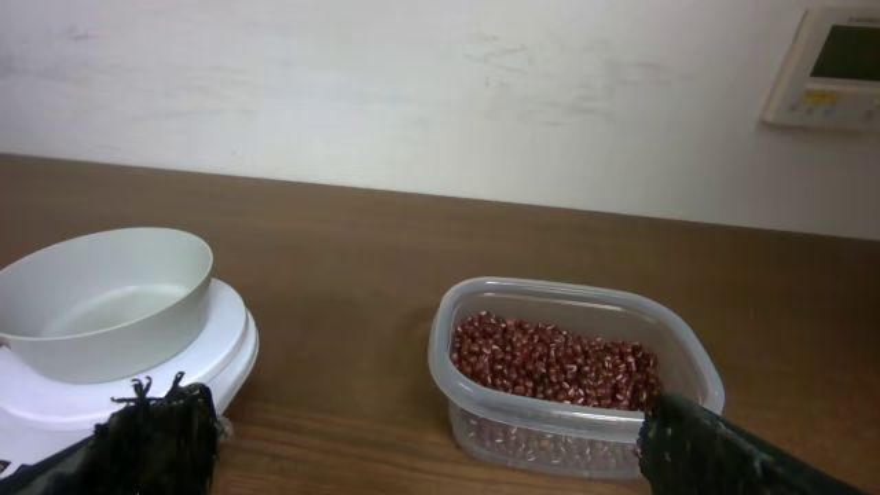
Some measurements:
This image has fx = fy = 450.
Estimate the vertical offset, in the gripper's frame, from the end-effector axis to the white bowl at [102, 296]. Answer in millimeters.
The gripper should go 91 mm down.
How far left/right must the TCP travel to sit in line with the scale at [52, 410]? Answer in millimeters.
It comes to 214 mm left.
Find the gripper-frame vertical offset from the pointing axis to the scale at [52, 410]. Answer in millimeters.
The gripper should go 113 mm down.
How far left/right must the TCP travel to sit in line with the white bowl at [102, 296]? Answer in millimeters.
It comes to 239 mm left.
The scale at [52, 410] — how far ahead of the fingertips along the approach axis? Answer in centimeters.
I'd say 11.3 cm.
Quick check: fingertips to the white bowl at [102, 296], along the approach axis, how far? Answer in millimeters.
198 mm ahead.
